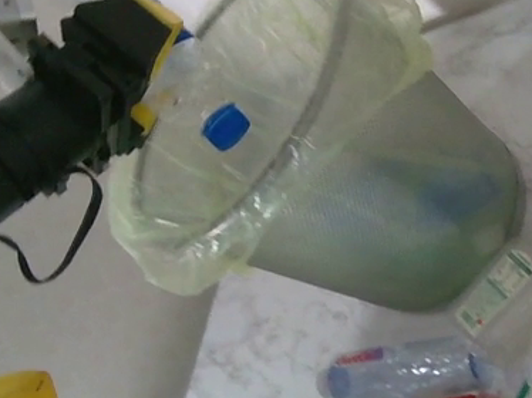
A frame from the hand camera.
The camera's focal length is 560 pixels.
In image coordinates where x increases rightward, what sign, negative or positive, does the horizontal displacement from the bottle at (379, 378) to the blue cap at (226, 125) have? Negative
If this photo were printed as a transparency, would the bottle at (379, 378) appear on the right or left when viewed face-down? Left
